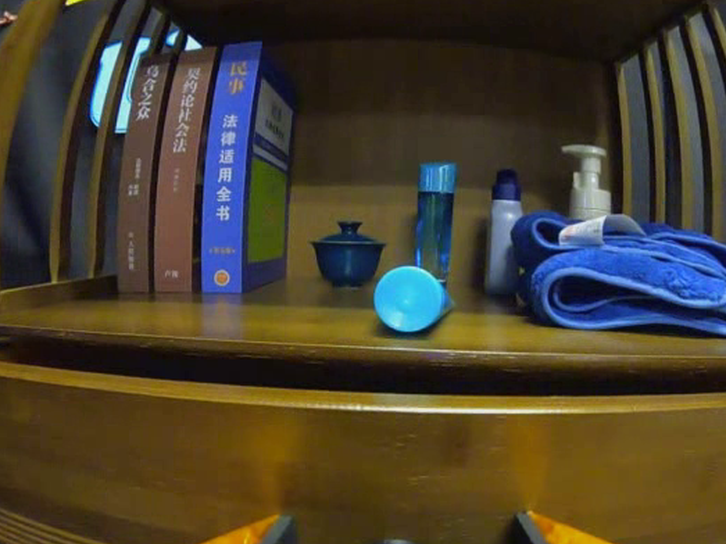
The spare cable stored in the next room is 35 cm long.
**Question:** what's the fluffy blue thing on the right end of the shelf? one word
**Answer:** Towel

**Question:** How much distance separates the camera from the small lidded cup at pixel (347, 254) (meters)? Roughly is fine.
**Answer:** 0.42m

**Question:** Give me the depth of the folded towel at pixel (639, 278). [meters] Roughly is fine.
**Answer:** 0.22m

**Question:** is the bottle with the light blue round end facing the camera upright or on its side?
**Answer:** It's lying on its side.

**Question:** Can you tell if the drawer at pixel (396, 465) is closer to the camera than the spot at pixel (220, 103)? Return a boolean.
**Answer:** true

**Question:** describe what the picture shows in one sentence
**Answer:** A wooden shelf holding three books with Chinese titles, a small dark teal pot, a few bottles and some blue fabric, with gripper tips at the bottom edge.

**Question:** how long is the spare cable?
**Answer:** 35 cm

